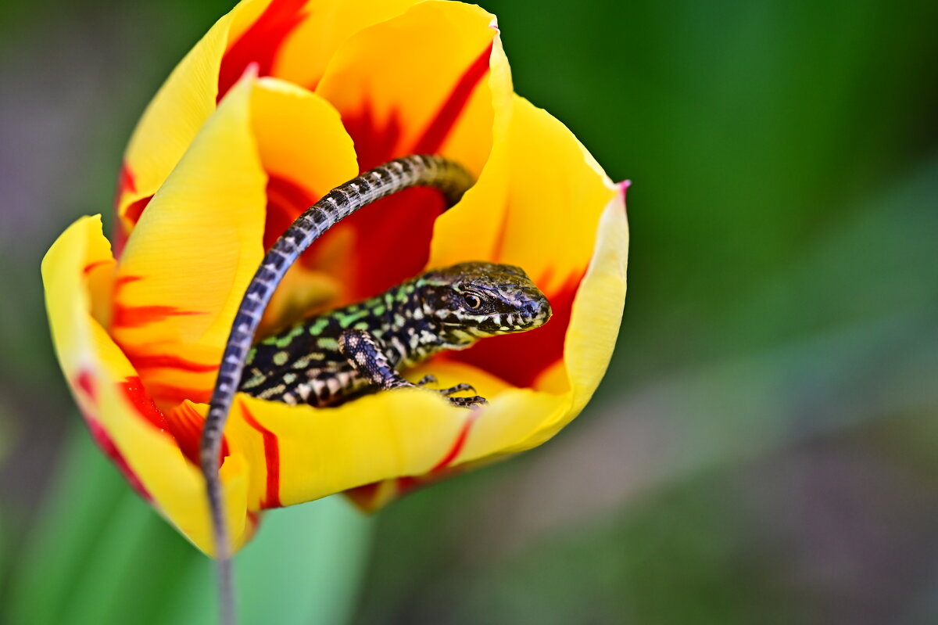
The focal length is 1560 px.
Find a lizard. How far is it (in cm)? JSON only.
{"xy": [394, 335], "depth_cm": 19.5}
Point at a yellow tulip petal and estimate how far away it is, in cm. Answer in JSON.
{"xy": [127, 396], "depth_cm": 16.4}
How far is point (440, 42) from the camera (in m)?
0.179
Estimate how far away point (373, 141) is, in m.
0.189
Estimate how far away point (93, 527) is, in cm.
20.4
